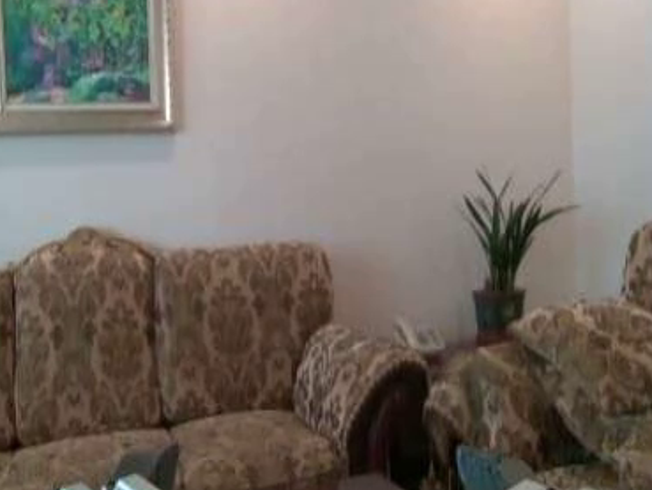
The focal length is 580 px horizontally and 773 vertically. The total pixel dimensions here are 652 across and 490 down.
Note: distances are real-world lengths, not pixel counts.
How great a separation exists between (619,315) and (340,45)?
1.665m

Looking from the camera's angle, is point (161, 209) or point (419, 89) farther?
point (419, 89)

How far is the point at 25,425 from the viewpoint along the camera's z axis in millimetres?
2039

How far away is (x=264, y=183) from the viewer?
2.754 m

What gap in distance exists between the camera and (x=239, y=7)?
2.722 meters

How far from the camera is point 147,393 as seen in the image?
2208 mm

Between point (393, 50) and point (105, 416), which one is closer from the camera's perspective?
point (105, 416)

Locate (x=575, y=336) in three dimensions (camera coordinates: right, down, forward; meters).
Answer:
(0.701, 0.197, 1.677)

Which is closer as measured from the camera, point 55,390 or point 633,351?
point 633,351

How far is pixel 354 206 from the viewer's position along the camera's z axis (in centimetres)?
291.3

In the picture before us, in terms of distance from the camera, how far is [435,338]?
277.6 centimetres

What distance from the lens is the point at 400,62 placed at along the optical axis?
118.40 inches

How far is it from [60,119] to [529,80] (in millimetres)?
2434

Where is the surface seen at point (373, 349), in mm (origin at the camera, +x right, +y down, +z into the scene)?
(158, 267, 1970)

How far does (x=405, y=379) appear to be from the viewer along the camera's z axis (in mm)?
1940

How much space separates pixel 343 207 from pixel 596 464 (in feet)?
5.074

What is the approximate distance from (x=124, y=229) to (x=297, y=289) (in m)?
0.811

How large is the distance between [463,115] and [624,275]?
132.3 cm

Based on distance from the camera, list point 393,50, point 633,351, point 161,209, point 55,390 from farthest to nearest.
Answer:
point 393,50, point 161,209, point 55,390, point 633,351

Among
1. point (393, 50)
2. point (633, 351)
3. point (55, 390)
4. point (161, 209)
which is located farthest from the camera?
point (393, 50)

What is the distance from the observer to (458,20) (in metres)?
3.128

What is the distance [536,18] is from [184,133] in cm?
200.3

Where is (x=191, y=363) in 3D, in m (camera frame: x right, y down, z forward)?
(-0.542, 0.356, 2.262)
